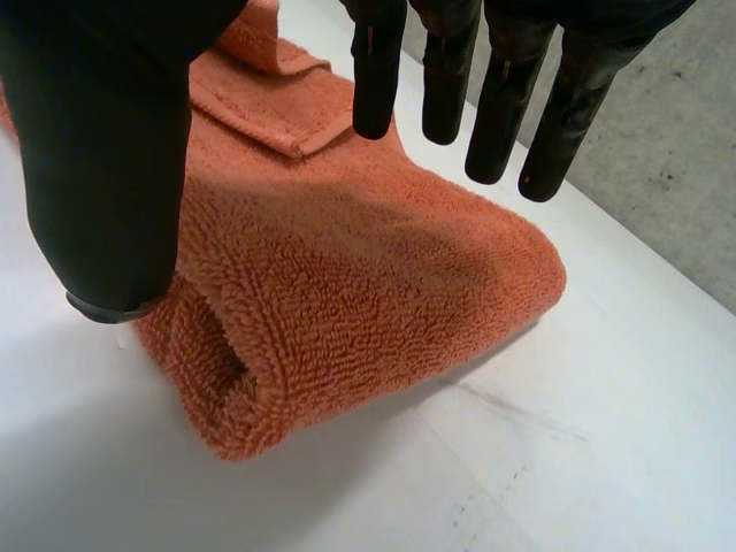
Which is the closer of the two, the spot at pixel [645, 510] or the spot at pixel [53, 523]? spot at pixel [53, 523]
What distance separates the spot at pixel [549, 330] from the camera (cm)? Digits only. 26.7
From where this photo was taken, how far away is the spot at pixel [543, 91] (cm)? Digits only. 61.9
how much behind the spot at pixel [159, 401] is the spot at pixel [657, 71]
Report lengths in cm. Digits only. 40.7
